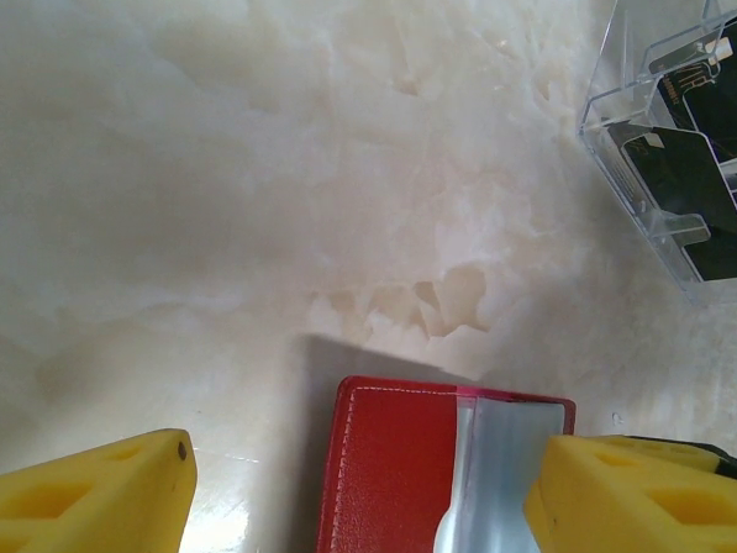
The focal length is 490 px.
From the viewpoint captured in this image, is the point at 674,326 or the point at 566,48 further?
the point at 674,326

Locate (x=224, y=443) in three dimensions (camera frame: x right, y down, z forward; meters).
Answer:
(-0.038, 0.044, 0.126)

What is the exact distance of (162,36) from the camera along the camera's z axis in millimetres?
114

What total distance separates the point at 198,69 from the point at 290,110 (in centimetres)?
2.7

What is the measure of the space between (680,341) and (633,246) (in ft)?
0.34

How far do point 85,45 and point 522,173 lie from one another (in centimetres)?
16.5

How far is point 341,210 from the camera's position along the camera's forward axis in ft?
0.49

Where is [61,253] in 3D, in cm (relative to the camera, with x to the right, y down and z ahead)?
(-6.5, -0.5, 10.2)

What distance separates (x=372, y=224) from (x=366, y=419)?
60 mm

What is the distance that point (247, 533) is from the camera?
130 mm

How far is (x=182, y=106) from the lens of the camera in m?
0.12

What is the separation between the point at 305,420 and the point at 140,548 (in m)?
0.07

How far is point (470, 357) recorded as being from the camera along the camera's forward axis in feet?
0.62

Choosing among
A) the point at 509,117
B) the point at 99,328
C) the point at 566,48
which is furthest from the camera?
the point at 566,48

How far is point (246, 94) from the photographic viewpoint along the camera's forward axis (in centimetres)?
12.8

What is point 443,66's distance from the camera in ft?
0.58

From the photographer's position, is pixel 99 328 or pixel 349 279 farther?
pixel 349 279

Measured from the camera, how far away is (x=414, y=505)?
6.20 inches

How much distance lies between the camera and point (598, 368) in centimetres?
25.9

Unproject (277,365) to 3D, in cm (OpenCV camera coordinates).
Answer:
(-2.5, 2.5, 13.5)

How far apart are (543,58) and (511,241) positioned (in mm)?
86

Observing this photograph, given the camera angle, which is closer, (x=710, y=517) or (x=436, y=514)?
(x=710, y=517)

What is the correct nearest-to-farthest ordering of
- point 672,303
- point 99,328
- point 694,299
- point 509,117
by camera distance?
point 99,328 < point 509,117 < point 672,303 < point 694,299
